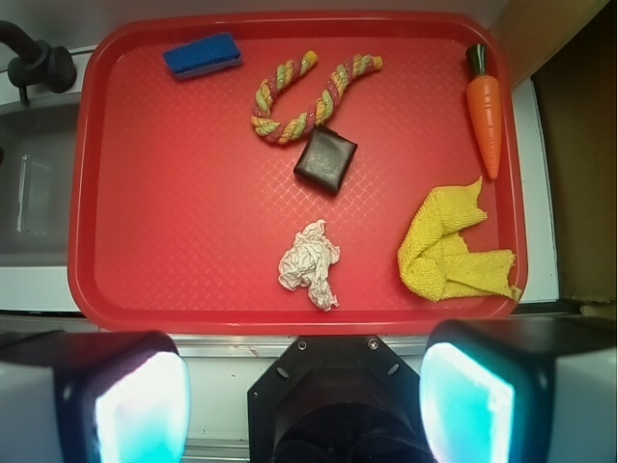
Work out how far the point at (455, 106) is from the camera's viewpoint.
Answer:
306 mm
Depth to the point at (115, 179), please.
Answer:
311 mm
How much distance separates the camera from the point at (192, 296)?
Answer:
298 mm
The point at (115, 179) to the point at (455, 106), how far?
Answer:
345 mm
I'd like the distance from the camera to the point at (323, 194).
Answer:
304 mm
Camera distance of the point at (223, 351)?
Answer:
293 mm
